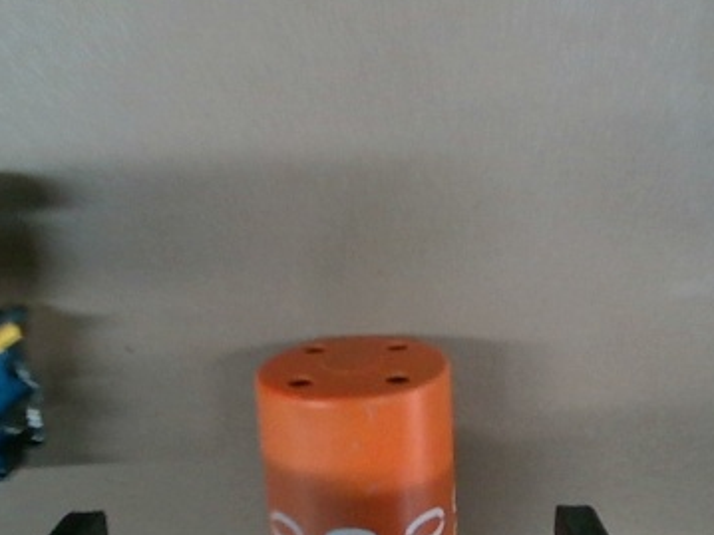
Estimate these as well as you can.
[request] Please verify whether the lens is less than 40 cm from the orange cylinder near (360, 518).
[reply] Yes
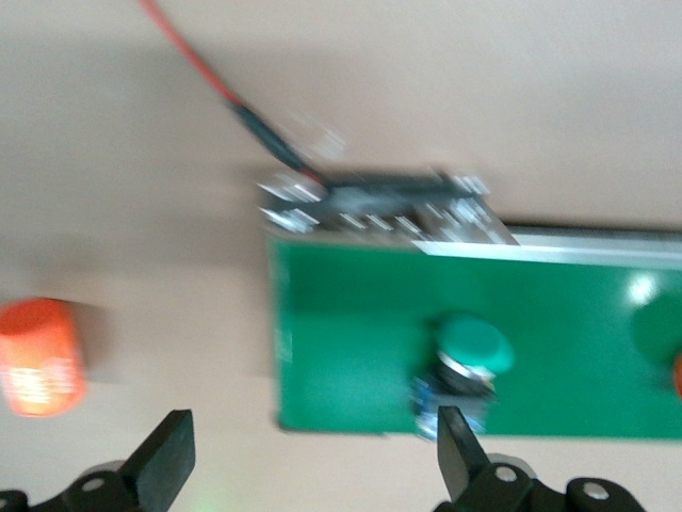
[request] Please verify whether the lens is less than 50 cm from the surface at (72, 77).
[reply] Yes
